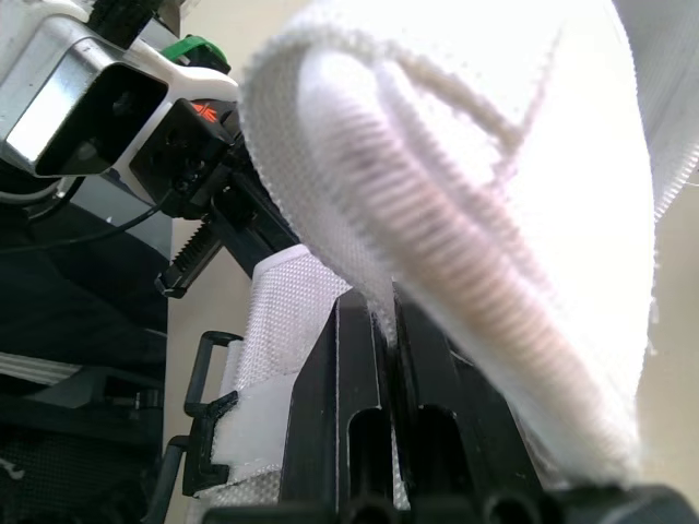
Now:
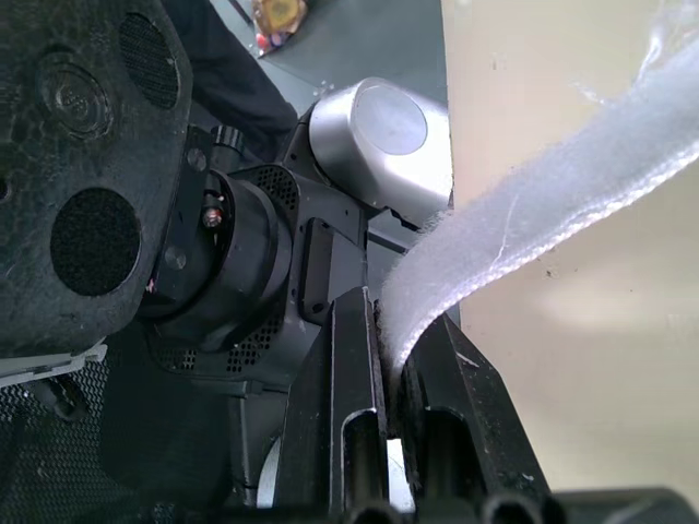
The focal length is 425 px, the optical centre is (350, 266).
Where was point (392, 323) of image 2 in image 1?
moved
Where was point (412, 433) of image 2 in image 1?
on the gripper
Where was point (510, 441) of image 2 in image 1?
on the gripper
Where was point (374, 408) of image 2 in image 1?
on the gripper
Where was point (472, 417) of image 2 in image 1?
on the gripper
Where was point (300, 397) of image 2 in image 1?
on the gripper
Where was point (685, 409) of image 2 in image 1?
out of view
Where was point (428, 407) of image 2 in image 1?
on the gripper
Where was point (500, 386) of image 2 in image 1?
on the gripper
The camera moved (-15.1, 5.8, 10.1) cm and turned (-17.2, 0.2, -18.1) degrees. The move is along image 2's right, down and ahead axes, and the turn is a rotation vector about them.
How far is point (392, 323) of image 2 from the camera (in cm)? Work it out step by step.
Match in image 1: it moved, so can't triangulate
Depth ≈ 7.5 cm
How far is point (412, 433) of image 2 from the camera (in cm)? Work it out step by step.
Match in image 1: it moves with the camera, so can't triangulate
Depth ≈ 6.6 cm
